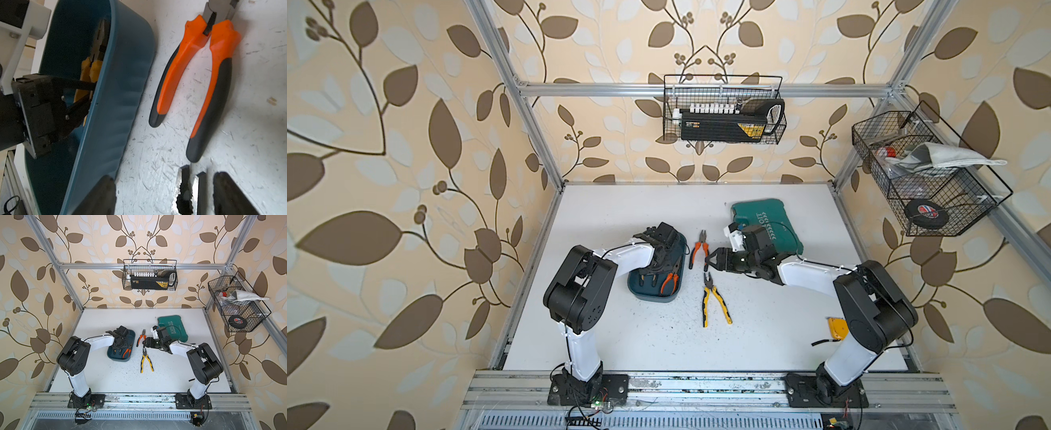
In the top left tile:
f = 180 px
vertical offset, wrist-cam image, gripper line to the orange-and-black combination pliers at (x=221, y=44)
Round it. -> 2 inches up.
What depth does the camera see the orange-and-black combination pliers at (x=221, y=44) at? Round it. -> Approx. 5 inches.
